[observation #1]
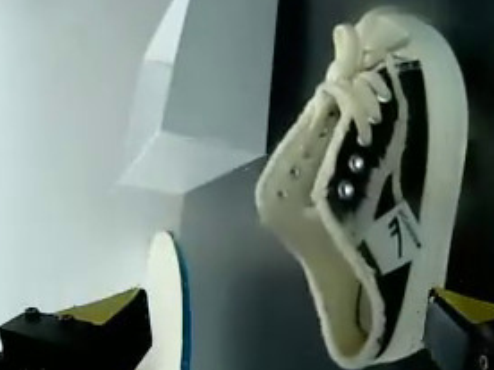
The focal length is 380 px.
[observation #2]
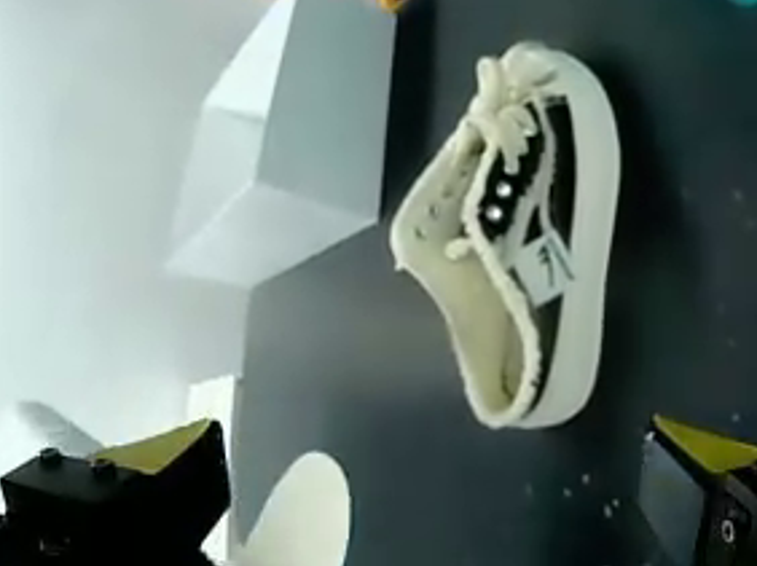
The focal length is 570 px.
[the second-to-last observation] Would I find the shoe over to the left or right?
right

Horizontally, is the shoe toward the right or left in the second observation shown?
right

